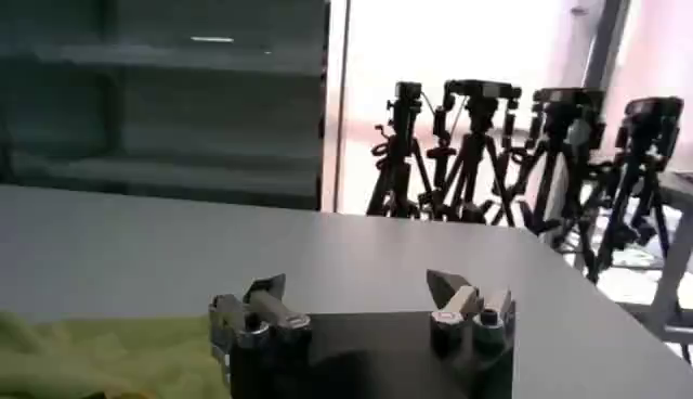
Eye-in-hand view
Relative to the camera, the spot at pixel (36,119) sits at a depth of 112 centimeters.
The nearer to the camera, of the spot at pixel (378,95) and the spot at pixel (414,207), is the spot at pixel (414,207).
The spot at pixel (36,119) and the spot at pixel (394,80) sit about 125 centimeters from each other.
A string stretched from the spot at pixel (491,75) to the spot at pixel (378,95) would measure 50 centimeters.
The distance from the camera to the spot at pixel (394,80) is 148 centimeters.
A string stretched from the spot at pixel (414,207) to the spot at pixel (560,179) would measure 52 centimeters.
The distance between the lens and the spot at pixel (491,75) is 152 centimeters.
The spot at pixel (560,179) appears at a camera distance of 122 centimeters.
